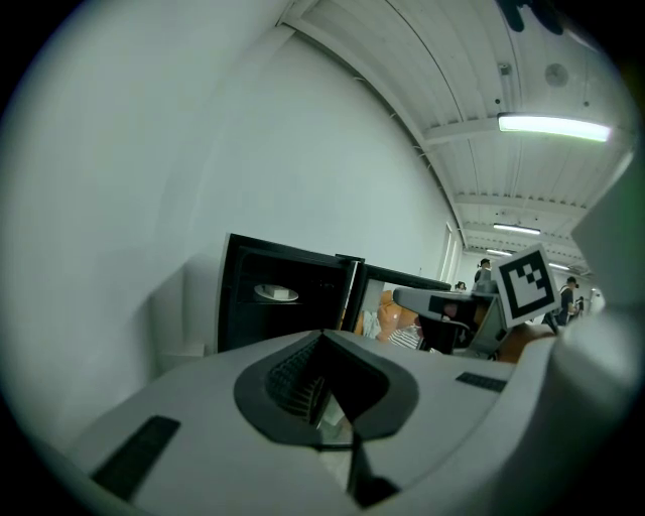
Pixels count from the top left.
Q: I'd like the distance from the camera to pixel (452, 270). [cm] No need to be exact. Leave out the unit.
A: 359
Q: Pixel (186, 243) or pixel (336, 237), which one's closer?
A: pixel (186, 243)
Q: Looking at this photo, would you say pixel (340, 221) is nearer to the camera than pixel (435, 295)?
A: no
Q: Estimate depth: pixel (361, 295). [cm] No need to be exact. Leave out the unit.
A: 44
